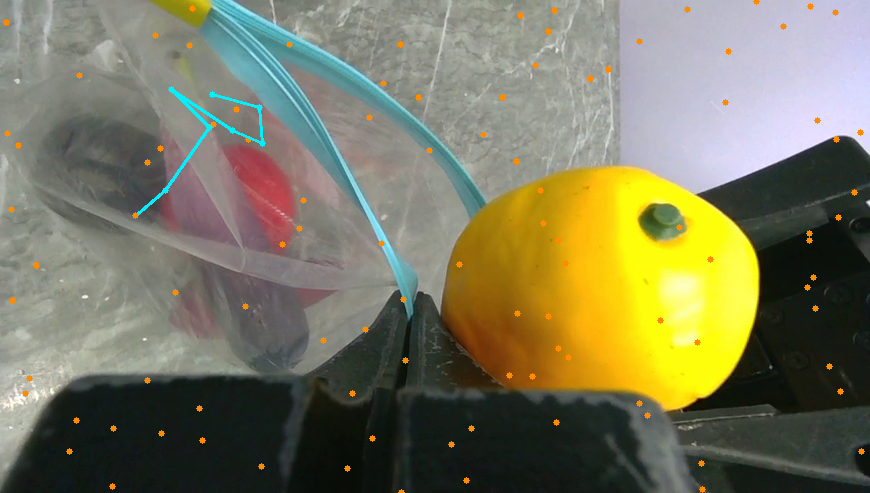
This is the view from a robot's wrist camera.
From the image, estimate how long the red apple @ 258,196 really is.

6.2 centimetres

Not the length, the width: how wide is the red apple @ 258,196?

2.7 centimetres

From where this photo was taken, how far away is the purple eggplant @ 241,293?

29.6 centimetres

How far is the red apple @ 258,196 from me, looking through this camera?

27.2 centimetres

